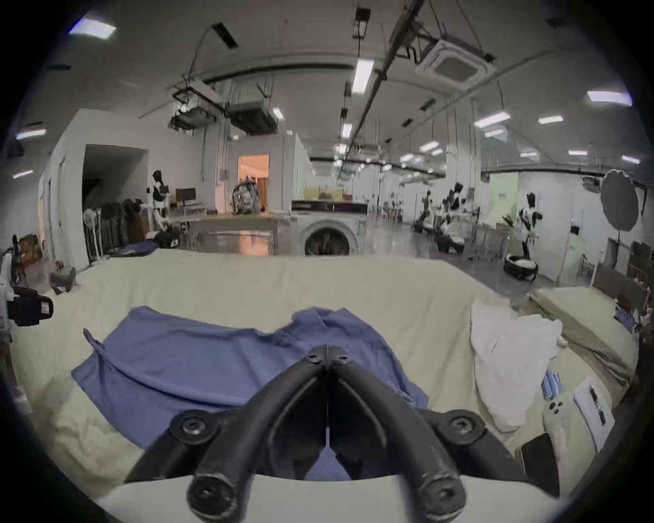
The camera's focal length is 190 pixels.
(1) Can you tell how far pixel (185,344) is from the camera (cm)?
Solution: 30.4 cm
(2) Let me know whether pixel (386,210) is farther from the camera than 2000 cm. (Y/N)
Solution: N
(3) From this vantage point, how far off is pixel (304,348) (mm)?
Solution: 328 mm
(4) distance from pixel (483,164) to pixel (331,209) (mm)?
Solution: 6861 mm
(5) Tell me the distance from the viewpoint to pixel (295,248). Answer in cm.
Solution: 146.1 cm
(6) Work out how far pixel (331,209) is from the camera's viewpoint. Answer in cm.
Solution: 136.5 cm
